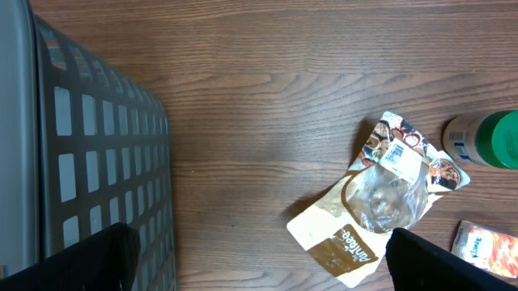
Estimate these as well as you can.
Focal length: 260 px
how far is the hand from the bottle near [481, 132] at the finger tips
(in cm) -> Approximately 32.2 centimetres
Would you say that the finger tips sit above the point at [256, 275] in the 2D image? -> Yes
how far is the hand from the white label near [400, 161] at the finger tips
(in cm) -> Approximately 28.2 centimetres
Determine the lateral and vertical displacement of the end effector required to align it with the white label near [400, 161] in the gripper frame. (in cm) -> Right by 17.1 centimetres, then down by 8.4 centimetres
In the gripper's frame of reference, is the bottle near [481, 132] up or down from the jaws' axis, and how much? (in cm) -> Down by 4.3 centimetres
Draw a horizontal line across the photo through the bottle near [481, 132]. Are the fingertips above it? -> No
